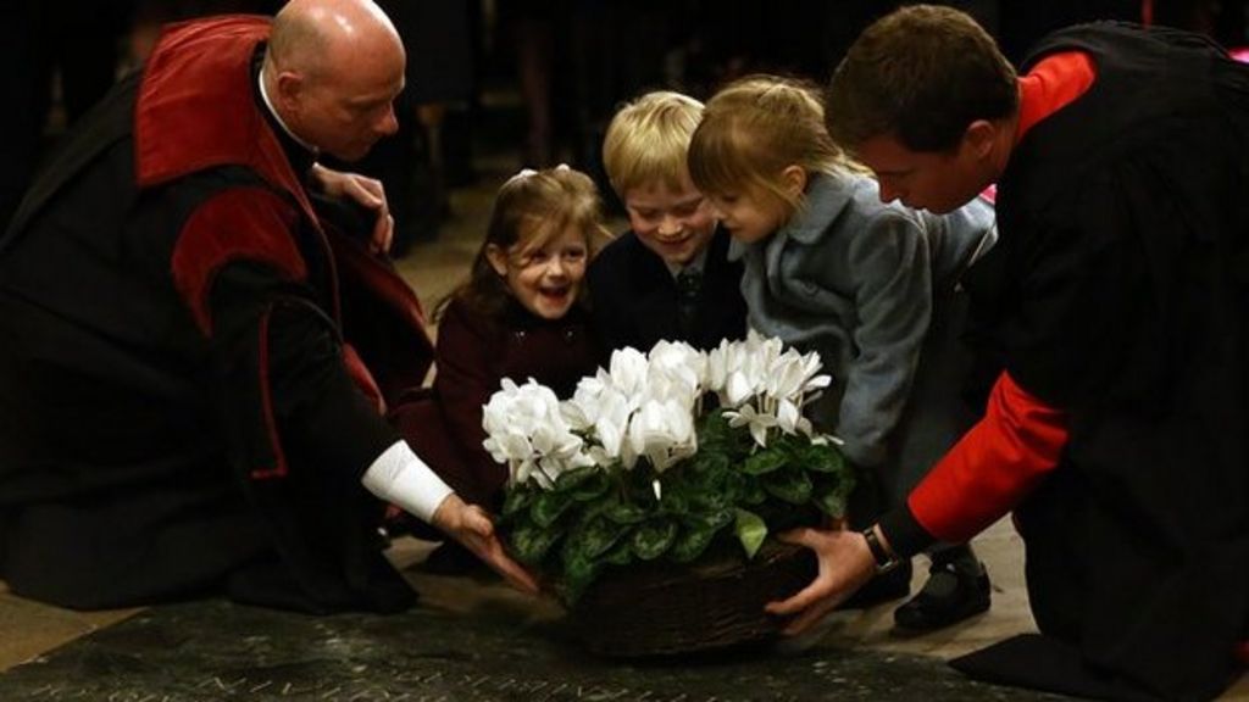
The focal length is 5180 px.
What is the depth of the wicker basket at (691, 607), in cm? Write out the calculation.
Edge pixels: (566, 618), (816, 574)
Actual span ≈ 39.6 cm
Span in the image = √((816 − 566)² + (618 − 574)²) = 254 px
Depth = focal length × actual span / span in the image = 5180 × 39.6 / 254 = 807.6 cm
